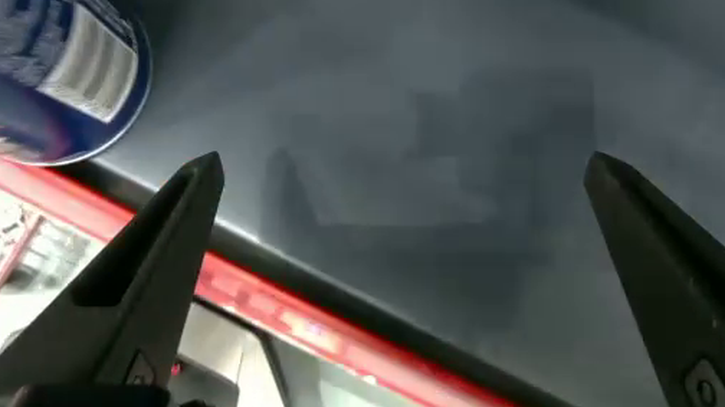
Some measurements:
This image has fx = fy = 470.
Query: From the camera, how far is the spot at (485, 72), in centimeters? Number only.
Result: 18.0
Query: Checking: how far is the spot at (432, 282) from my camera right now, in centimeters? Number only.
Result: 16.9
Query: What's the depth of the spot at (564, 204) in this frame, in centimeters? Number only.
Result: 17.6
Query: Distance of the spot at (435, 291) from the lens, in centimeters? Number only.
Result: 16.9
Query: I want to know how far the spot at (204, 3) is from the spot at (564, 204). Answer in centimeters. Number only.
Result: 15.6
Query: Estimate depth: the spot at (610, 291). Answer in centimeters. Number only.
Result: 17.3
Query: Find the distance between the spot at (85, 206) and the camera. Answer in centimeters. Number only.
Result: 17.0
